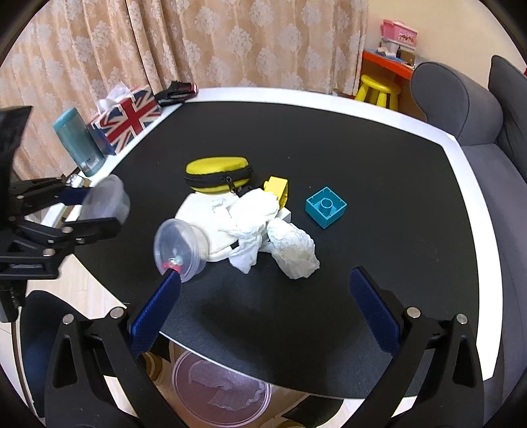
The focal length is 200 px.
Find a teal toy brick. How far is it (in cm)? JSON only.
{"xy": [326, 206], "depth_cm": 21.2}
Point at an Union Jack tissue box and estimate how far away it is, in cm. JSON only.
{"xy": [127, 117], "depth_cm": 33.9}
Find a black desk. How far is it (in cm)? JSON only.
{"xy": [379, 184], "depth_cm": 24.2}
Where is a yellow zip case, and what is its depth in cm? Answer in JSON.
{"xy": [217, 173], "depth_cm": 19.9}
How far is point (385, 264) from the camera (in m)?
0.180
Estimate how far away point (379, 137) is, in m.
0.307
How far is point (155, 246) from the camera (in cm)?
18.2
